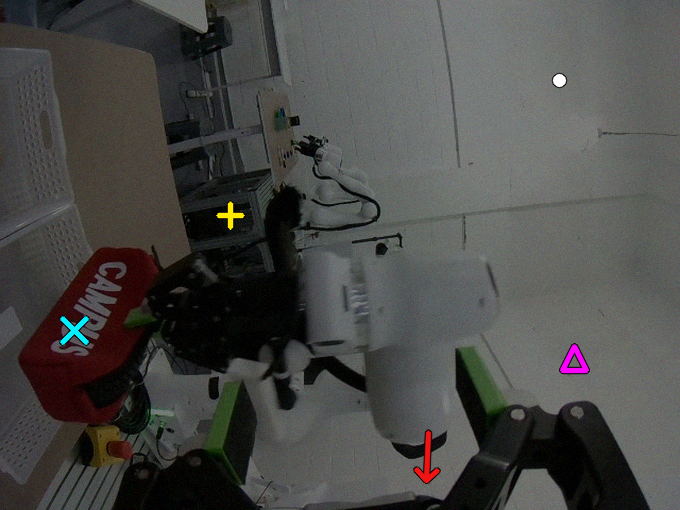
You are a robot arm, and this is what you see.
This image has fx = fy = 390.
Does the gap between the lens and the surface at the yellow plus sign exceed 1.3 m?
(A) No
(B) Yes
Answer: B
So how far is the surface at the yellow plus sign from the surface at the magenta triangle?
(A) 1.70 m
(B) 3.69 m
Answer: B
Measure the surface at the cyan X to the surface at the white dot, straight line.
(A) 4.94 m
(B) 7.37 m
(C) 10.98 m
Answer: A
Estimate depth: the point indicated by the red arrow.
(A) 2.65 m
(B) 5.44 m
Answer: A
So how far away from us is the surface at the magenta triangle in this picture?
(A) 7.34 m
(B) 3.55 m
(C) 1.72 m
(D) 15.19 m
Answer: B
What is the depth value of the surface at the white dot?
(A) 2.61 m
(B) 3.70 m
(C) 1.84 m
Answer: B
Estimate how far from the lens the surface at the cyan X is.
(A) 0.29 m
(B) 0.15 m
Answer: A
